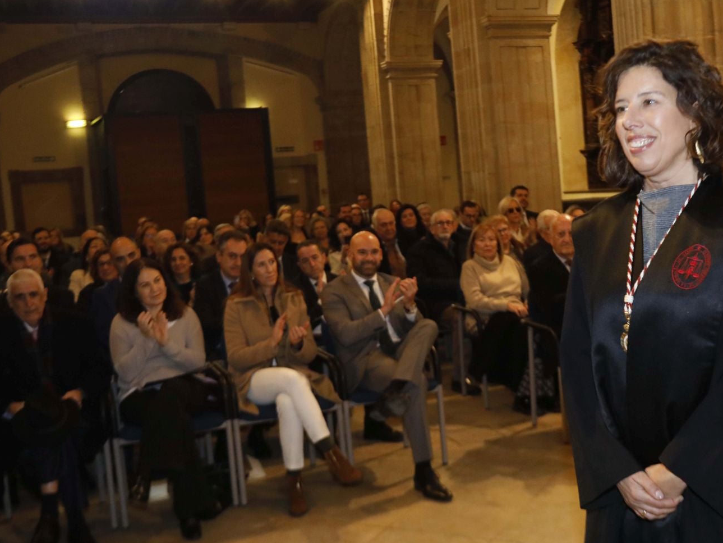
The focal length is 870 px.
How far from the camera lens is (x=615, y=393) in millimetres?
1872

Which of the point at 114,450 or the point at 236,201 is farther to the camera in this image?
the point at 236,201

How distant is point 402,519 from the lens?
4171 millimetres

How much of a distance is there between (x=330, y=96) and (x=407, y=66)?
5.21 metres

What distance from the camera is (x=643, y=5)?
709 cm

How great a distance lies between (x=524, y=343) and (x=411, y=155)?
29.8 ft

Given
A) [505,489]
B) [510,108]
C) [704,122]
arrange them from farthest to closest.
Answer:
[510,108] > [505,489] > [704,122]

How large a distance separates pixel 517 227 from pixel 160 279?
13.8ft

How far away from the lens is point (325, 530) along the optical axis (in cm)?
413

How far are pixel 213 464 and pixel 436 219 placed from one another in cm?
331

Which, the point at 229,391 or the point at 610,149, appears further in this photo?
the point at 229,391

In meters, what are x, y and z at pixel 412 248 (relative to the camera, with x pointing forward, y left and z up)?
(6.98, -0.41, 0.18)

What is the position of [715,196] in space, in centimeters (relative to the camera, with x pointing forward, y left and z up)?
(178, -74, 15)

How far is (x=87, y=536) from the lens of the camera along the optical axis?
13.5 feet

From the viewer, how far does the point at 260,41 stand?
19.0 meters

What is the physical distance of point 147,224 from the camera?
10342 mm

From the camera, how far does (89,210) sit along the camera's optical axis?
18.8 m

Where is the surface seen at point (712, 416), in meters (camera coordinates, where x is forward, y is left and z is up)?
(1.70, -0.69, -0.29)

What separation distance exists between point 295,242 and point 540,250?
339 cm

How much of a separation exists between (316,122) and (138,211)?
502cm

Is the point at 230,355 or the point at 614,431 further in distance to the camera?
the point at 230,355

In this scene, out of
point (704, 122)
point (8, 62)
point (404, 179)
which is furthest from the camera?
point (8, 62)

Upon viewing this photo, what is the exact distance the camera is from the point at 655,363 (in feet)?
5.79
